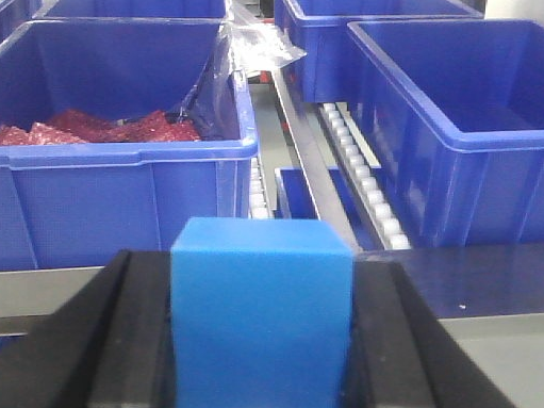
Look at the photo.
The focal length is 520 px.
Can you tell how far the blue block at pixel <262, 316> is from the camera?
3.9 in
Kindly provide the distance between the spot at <67, 263> and the spot at <478, 398>.
21.9 in
Check if the spot at <62, 107> is closer to camera than the spot at <128, 10>.
yes
Distance from camera: which is greater, the spot at <492, 385> or the spot at <34, 197>?
the spot at <34, 197>
